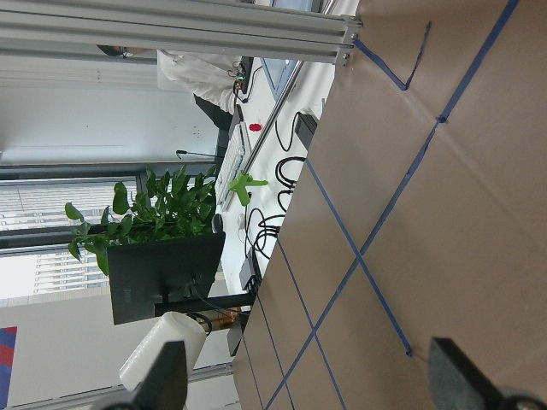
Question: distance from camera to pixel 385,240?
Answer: roughly 55.3 cm

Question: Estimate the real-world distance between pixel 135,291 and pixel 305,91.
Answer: roughly 77.1 cm

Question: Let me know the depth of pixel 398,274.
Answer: roughly 53.3 cm

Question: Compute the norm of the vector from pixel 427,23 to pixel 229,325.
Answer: roughly 122.4 cm

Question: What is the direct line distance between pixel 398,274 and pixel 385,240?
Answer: roughly 5.0 cm

